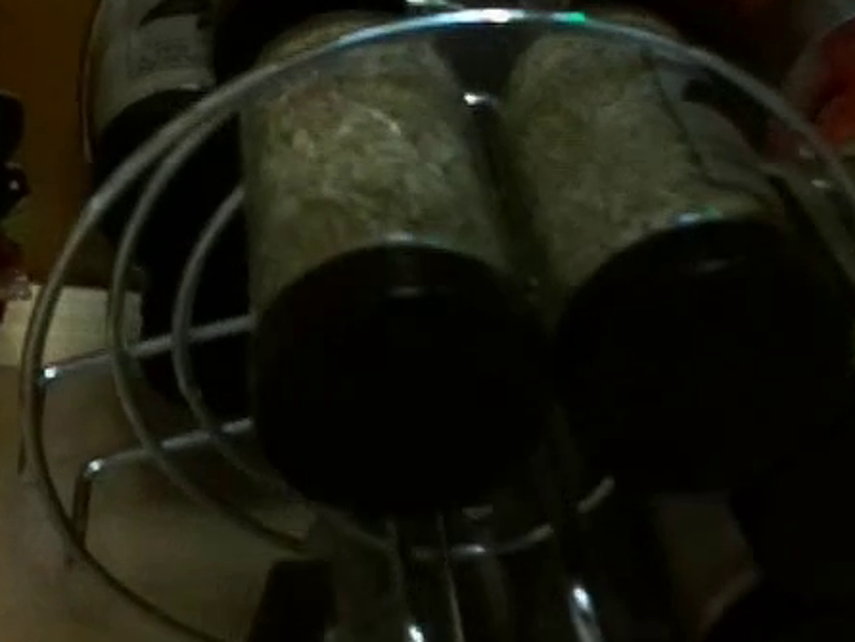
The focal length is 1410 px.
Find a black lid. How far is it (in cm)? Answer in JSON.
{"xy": [399, 353], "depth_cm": 20.2}
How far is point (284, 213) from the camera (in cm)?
21.5
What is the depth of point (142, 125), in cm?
28.9
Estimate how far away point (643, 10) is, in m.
0.307
